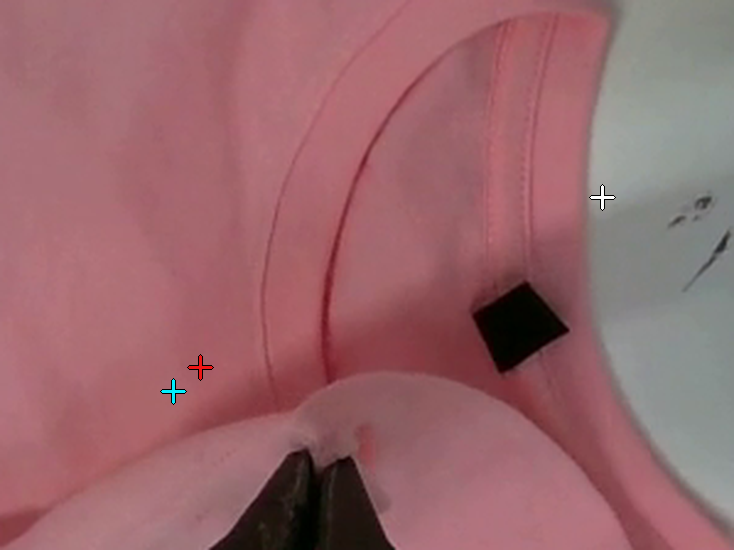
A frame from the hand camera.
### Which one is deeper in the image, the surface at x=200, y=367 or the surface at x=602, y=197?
the surface at x=200, y=367

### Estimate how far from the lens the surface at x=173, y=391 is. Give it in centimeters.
25.9 cm

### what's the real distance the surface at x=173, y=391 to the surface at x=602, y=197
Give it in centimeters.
12.3 cm

